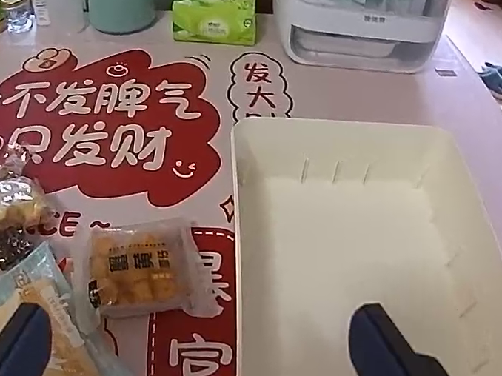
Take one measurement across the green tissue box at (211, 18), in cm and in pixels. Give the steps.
True size ≈ 12.7 cm
Opposite edges: (171, 18), (255, 20)
Size in the image = sqrt((255 - 171)^2 + (20 - 18)^2) = 84 px
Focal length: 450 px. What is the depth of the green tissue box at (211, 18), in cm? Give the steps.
Distance = focal length * true size / size in the image = 450 * 12.7 / 84 = 68.0 cm
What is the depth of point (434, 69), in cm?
66.7
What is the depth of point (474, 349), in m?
0.347
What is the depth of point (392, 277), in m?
0.418
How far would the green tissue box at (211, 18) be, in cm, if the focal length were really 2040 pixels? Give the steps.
Distance = focal length * true size / size in the image = 2040 * 12.7 / 84 = 308.4 cm
